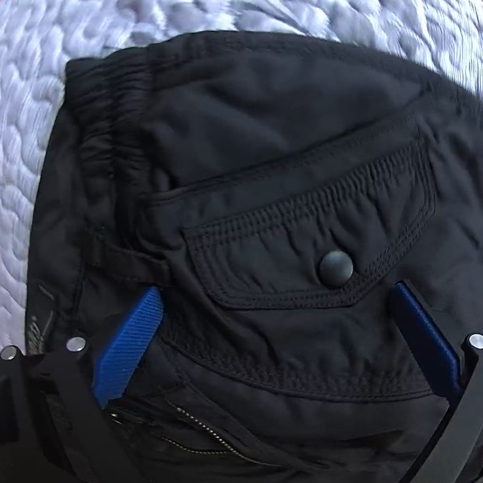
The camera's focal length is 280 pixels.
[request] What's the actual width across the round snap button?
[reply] 0.6 in
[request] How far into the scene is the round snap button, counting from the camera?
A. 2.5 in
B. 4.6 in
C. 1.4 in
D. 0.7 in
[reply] B
